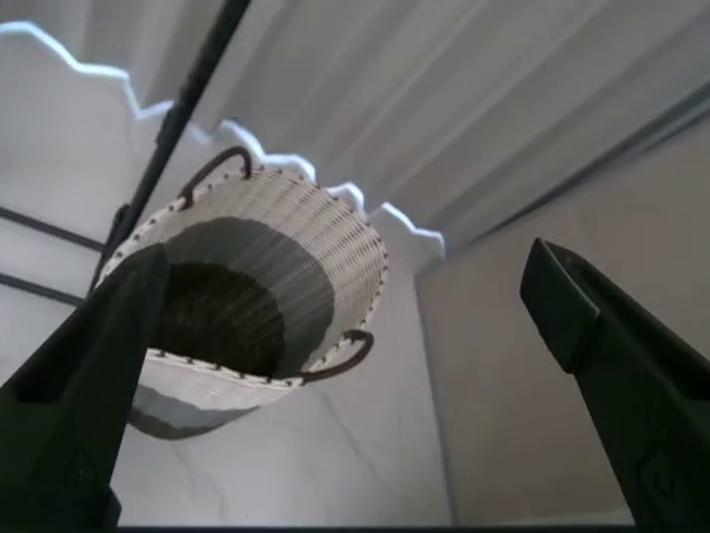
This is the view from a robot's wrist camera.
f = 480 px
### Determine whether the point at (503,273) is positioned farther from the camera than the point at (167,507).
Yep.

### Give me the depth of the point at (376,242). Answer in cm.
Around 92.0 cm.

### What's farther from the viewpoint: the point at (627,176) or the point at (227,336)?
The point at (627,176).

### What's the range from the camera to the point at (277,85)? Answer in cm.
Around 126.2 cm.

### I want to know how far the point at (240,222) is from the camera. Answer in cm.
Around 88.1 cm.

